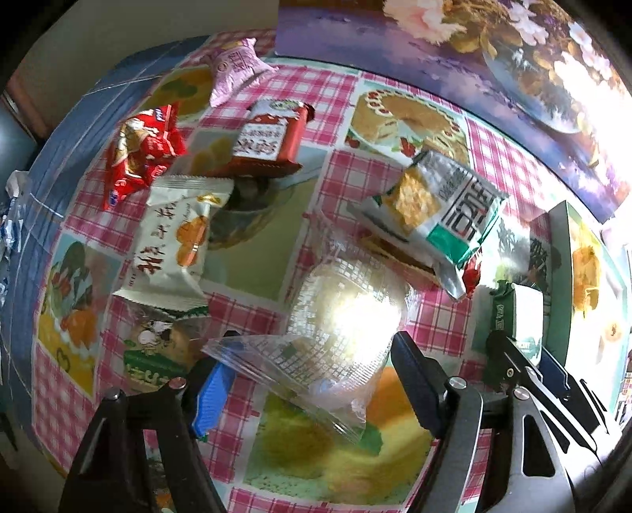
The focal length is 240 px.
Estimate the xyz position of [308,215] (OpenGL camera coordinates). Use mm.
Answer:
(-4, 35, -150)

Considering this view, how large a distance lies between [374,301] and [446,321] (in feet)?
0.231

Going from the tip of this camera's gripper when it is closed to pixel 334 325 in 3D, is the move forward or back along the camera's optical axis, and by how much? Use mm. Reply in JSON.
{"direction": "back", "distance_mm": 34}

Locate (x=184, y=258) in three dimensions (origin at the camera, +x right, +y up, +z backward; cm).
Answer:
(-7.1, 0.6, -11.9)

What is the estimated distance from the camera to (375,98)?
18.4 cm

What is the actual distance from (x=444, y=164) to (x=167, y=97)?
28.4cm

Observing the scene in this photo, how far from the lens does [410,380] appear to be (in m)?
0.087

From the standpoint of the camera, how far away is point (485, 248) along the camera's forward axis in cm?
15.2

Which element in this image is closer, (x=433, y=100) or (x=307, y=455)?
(x=307, y=455)

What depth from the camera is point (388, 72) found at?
19.3cm

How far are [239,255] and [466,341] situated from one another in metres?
0.158

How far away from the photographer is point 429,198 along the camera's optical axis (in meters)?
0.100

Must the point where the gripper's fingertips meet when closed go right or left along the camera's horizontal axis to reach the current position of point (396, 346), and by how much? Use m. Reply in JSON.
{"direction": "right", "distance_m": 0.038}

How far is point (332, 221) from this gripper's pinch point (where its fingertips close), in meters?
0.070

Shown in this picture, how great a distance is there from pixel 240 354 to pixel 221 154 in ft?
0.484

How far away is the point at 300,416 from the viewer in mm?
120

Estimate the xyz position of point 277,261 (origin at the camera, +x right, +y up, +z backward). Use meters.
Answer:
(-0.022, 0.006, -0.142)

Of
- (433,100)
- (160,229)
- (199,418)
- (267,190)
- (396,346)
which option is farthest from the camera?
(433,100)

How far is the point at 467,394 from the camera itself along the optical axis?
0.062 m

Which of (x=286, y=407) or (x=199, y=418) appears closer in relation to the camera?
(x=199, y=418)

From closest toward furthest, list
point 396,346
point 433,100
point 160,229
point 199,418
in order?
1. point 199,418
2. point 396,346
3. point 160,229
4. point 433,100

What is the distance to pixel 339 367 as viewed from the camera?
9.5 cm

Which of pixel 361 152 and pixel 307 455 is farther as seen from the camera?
pixel 361 152

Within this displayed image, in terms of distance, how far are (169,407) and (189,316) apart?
0.239 ft

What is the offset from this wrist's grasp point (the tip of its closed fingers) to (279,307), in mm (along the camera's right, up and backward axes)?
(-20, 14, -5)

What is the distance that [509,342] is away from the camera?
10.9 cm

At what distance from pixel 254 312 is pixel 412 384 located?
91mm
